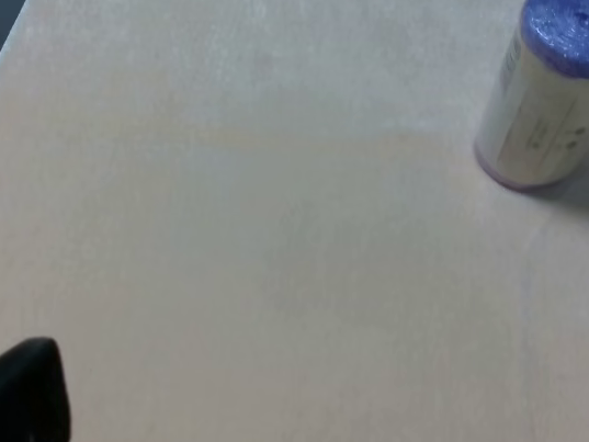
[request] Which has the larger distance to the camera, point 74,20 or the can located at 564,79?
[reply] point 74,20
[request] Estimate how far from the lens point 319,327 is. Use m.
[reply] 0.349
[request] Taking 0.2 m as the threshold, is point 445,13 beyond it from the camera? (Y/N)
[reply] Y
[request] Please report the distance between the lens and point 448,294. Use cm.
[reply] 36.0
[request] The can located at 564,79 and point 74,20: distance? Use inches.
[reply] 13.1
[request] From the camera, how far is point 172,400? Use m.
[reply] 0.327
